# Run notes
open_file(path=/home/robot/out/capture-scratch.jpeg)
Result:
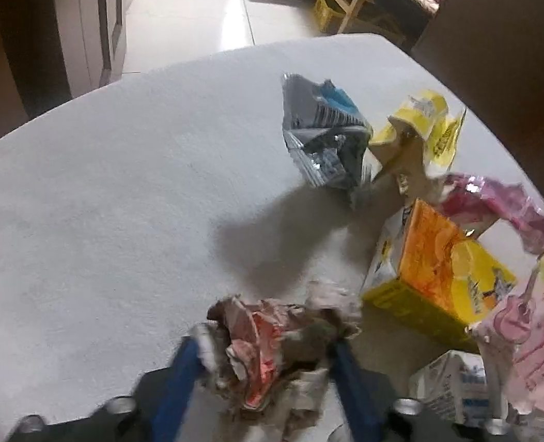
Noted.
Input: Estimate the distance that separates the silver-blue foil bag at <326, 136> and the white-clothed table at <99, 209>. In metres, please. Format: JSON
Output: {"estimate_m": 0.120}
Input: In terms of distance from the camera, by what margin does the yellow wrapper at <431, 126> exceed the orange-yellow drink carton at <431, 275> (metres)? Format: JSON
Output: {"estimate_m": 0.045}
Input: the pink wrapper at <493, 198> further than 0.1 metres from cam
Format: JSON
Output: {"estimate": true}
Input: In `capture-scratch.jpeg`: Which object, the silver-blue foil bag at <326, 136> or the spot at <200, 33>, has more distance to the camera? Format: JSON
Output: {"estimate": "spot at <200, 33>"}
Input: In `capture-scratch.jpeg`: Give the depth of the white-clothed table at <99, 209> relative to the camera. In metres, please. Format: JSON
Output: {"estimate_m": 0.150}
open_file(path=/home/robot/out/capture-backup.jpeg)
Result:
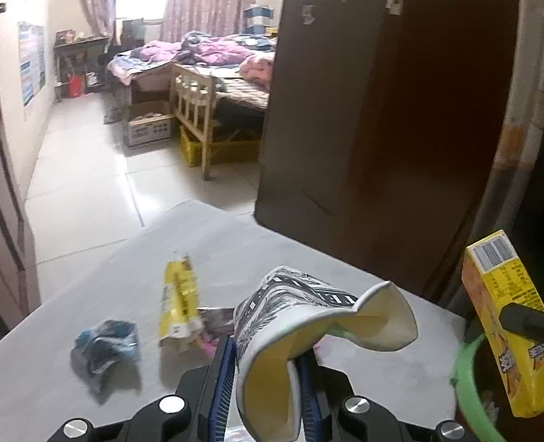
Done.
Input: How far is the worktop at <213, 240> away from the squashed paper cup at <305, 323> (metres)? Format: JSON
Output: {"estimate_m": 0.418}
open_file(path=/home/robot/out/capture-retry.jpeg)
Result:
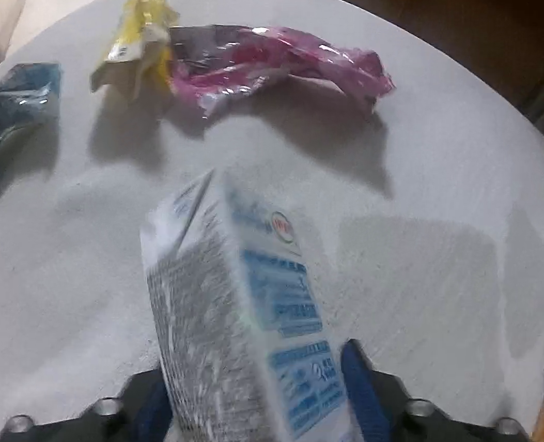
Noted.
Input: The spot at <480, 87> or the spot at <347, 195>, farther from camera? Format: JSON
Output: {"estimate": "spot at <480, 87>"}
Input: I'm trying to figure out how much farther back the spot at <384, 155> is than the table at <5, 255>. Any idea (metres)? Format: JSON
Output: {"estimate_m": 0.062}
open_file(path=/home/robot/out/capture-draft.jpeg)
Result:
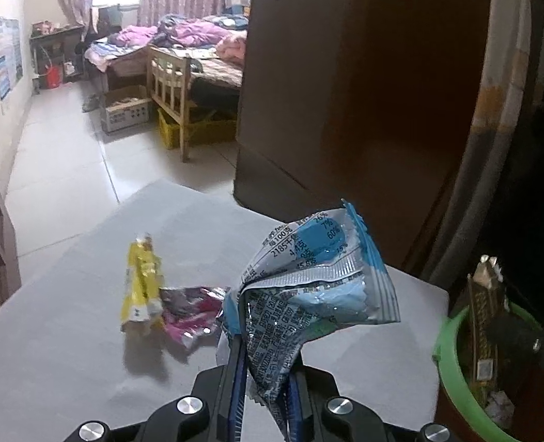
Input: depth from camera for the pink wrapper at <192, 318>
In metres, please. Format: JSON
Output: {"estimate_m": 0.323}
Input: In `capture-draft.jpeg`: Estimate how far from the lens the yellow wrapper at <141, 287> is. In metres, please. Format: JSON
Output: {"estimate_m": 0.307}
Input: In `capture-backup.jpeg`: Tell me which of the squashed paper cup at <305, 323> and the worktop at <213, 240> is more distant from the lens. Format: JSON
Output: {"estimate": "worktop"}
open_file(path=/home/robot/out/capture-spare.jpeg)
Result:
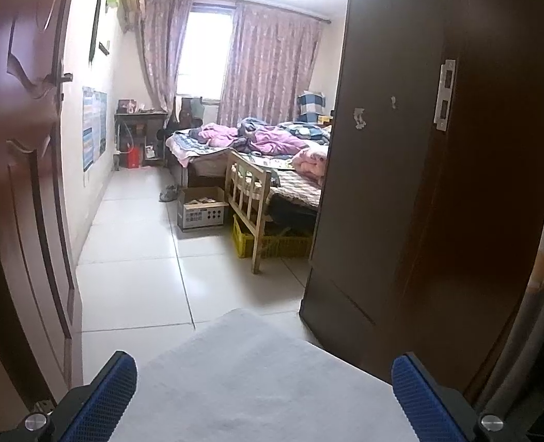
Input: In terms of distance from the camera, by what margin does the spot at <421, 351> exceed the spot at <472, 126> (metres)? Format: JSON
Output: {"estimate_m": 0.109}
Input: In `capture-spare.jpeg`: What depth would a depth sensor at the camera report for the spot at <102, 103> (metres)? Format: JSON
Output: {"estimate_m": 2.526}
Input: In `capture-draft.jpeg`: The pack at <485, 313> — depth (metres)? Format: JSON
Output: {"estimate_m": 0.164}
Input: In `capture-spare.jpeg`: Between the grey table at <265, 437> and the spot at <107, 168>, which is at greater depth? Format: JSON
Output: {"estimate": "spot at <107, 168>"}
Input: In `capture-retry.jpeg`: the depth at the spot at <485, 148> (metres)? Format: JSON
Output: {"estimate_m": 0.212}
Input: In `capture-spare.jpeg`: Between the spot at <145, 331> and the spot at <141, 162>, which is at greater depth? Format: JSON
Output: {"estimate": "spot at <141, 162>"}
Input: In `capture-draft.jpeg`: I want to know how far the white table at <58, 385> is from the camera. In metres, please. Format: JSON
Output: {"estimate_m": 0.239}
